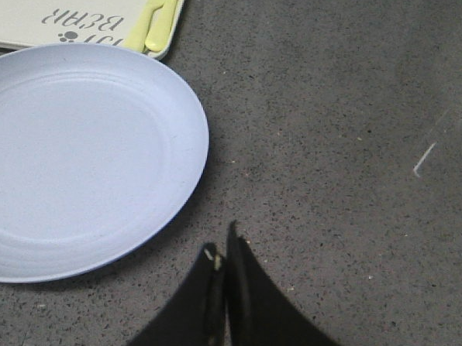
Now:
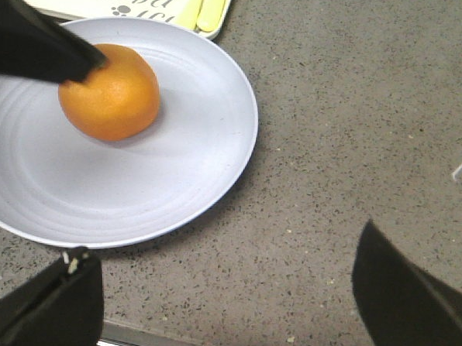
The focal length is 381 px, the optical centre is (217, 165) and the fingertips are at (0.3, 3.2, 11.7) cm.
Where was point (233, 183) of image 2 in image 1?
[186, 199]
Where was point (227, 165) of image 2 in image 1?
[182, 182]
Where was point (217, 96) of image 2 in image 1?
[169, 114]
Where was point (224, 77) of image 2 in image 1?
[174, 95]
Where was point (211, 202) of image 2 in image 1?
[165, 221]
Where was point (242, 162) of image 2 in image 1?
[195, 178]
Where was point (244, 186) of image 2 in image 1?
[201, 201]
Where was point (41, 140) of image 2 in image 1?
out of view
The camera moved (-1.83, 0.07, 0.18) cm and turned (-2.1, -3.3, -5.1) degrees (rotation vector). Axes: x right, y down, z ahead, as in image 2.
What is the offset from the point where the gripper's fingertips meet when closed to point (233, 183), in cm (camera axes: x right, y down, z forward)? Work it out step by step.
Match in image 1: (186, 199)
Lens distortion: small
Corrected for the turn = (186, 199) rotated by (2.1, 3.3, 5.1) degrees = (206, 183)
Parallax in x = 206 − 233 = -27 px
Pixels from centre = 206 − 217 = -11 px
Depth = (focal length × move right − pixels from centre × move ahead) ÷ parallax = (381 × (-1.83) − (-11) × 0.18) ÷ (-27) = (-697.23 − (-1.98)) ÷ (-27) = -695.25 ÷ (-27) = 25.8 cm
Right of the camera = (x − centre x) × depth ÷ focal length = (233 − 217) × 25.8 ÷ 381 = 1.1 cm
Down from the camera = (y − centre y) × depth ÷ focal length = (183 − 165) × 25.8 ÷ 381 = 1.2 cm
Offset = (right, down, depth) − fingertips = (1.1, 1.2, 25.8) − (0.3, 3.2, 11.7) = (0.8, -2.0, 14.1) cm
Between the fingers? no
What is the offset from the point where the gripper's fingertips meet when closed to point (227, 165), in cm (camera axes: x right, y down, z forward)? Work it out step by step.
Match in image 1: (182, 182)
Lens distortion: small
Corrected for the turn = (182, 182) rotated by (2.1, 3.3, 5.1) degrees = (203, 166)
Parallax in x = 203 − 227 = -24 px
Pixels from centre = 203 − 217 = -14 px
Depth = (focal length × move right − pixels from centre × move ahead) ÷ parallax = (381 × (-1.83) − (-14) × 0.18) ÷ (-24) = (-697.23 − (-2.52)) ÷ (-24) = -694.71 ÷ (-24) = 28.9 cm
Right of the camera = (x − centre x) × depth ÷ focal length = (227 − 217) × 28.9 ÷ 381 = 0.8 cm
Down from the camera = (y − centre y) × depth ÷ focal length = (165 − 165) × 28.9 ÷ 381 = 0.0 cm
Offset = (right, down, depth) − fingertips = (0.8, 0.0, 28.9) − (0.3, 3.2, 11.7) = (0.5, -3.2, 17.2) cm
Between the fingers? no
